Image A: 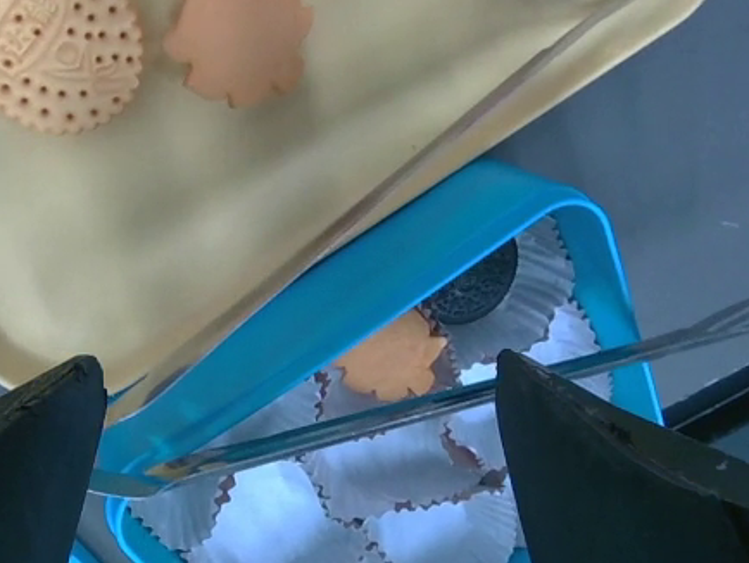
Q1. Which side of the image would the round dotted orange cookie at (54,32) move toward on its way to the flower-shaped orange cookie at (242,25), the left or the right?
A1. Right

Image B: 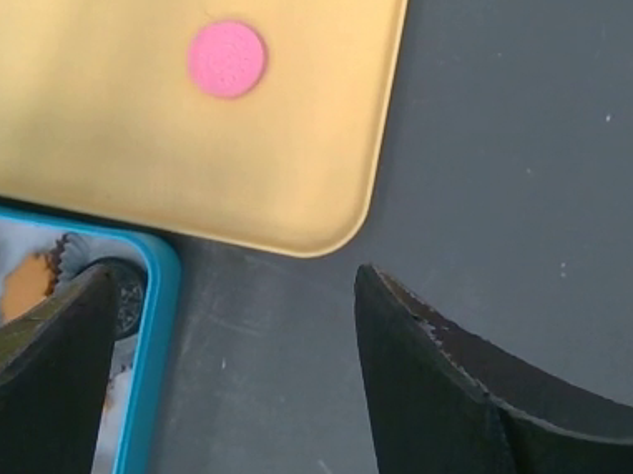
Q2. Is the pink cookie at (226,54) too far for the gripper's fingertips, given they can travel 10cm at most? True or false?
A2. True

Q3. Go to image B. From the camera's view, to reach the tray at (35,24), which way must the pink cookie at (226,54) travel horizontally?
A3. Left

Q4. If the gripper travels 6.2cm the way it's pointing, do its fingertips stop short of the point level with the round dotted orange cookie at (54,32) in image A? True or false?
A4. True

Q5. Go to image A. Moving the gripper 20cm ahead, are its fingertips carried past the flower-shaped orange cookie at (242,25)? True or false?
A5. True

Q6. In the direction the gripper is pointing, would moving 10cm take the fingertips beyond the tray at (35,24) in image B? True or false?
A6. False

